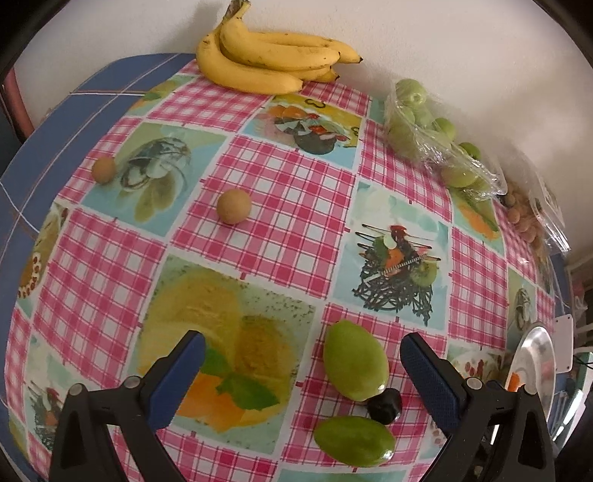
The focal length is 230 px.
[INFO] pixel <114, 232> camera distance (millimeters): 150
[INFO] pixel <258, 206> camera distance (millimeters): 184
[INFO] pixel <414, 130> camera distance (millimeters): 198
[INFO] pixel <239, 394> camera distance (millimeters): 125
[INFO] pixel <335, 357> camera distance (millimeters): 123
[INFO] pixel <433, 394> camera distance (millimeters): 65
